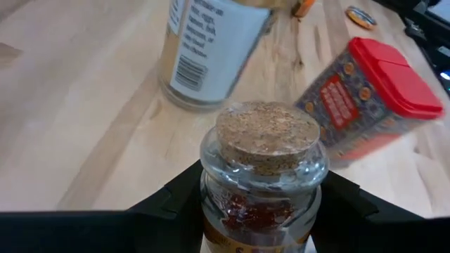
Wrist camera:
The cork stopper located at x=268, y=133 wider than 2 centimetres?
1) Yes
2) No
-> 1
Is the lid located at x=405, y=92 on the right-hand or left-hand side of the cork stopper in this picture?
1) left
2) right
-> 2
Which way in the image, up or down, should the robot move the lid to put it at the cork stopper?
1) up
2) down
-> 2
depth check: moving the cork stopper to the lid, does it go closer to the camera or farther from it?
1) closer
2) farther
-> 2
